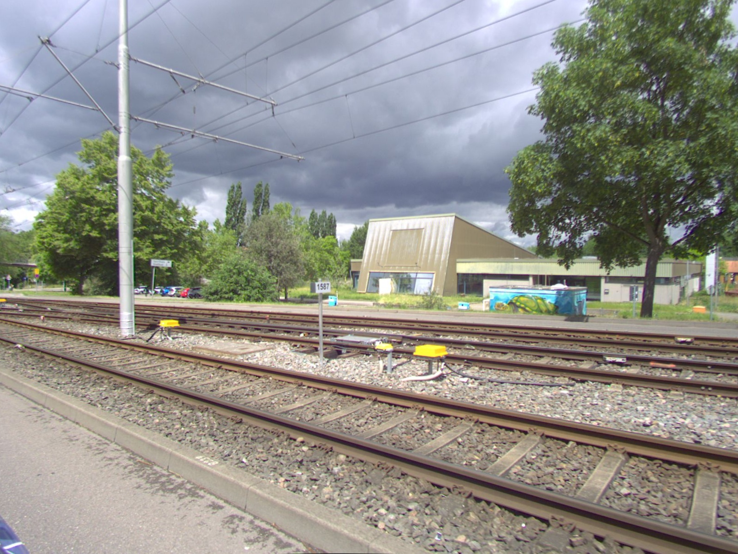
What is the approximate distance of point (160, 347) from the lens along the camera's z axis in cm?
1012

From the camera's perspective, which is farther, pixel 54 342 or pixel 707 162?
pixel 707 162

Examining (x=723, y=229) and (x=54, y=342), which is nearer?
(x=54, y=342)

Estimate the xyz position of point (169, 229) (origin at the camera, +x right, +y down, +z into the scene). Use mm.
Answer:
(-18346, -4246, 41286)

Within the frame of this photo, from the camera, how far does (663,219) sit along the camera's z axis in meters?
18.0

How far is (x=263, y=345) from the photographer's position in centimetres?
957

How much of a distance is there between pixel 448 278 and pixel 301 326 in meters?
43.6

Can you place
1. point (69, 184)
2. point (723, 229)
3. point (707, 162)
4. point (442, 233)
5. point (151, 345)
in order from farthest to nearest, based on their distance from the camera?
point (442, 233), point (69, 184), point (723, 229), point (707, 162), point (151, 345)

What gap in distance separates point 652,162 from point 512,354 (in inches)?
320

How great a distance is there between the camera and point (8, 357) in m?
8.64

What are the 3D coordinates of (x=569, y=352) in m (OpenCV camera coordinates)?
(3.40, 1.25, 8.06)

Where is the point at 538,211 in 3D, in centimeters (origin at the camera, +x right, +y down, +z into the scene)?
(609, -231, 1704)

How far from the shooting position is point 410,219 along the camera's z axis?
61068mm

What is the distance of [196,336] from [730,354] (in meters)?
11.0

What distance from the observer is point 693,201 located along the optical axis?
1704 centimetres

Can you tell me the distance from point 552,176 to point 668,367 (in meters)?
8.57

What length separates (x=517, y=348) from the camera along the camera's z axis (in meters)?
8.58

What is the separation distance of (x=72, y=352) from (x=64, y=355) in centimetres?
38

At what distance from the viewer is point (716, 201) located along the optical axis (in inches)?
539

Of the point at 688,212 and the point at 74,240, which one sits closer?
the point at 688,212

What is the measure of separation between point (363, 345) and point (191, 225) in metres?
39.0

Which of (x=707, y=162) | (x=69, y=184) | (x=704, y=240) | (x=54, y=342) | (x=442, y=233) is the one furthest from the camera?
(x=442, y=233)

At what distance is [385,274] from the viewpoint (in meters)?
61.3
